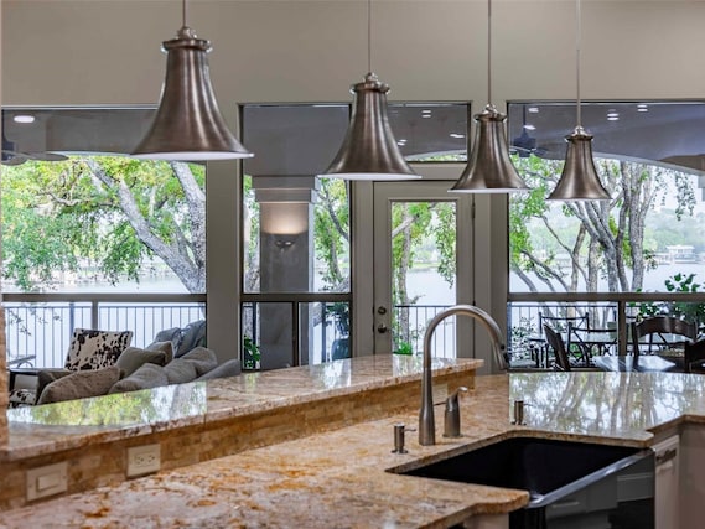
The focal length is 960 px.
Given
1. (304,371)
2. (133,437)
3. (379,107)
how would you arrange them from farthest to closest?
(304,371) → (379,107) → (133,437)

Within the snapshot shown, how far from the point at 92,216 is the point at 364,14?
2.89m

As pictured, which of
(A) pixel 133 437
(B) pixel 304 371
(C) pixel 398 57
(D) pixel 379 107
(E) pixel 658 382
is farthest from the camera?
(C) pixel 398 57

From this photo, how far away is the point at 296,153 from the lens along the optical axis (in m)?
8.19

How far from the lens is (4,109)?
329 inches

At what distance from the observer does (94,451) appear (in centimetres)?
236

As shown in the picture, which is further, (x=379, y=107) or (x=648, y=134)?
(x=648, y=134)

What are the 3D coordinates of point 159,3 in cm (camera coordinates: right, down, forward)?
(-164, -221, 814)

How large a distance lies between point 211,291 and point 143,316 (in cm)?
65

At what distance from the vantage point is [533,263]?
810 centimetres

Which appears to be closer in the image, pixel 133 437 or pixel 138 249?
pixel 133 437

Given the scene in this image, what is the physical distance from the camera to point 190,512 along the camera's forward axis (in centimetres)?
217

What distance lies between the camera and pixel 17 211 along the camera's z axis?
834cm

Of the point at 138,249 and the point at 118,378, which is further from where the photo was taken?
the point at 138,249

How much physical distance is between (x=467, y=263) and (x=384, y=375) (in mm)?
4731

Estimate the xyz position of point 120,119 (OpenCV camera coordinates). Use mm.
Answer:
(-1988, -1244, 8260)

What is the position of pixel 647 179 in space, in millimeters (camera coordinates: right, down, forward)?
(2483, -720, 8031)

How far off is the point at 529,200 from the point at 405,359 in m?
4.48

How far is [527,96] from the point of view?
26.2ft

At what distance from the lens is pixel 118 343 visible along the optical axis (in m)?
7.66

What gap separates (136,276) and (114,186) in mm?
800

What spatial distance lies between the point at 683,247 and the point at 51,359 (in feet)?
18.0

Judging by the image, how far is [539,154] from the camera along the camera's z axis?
8061mm
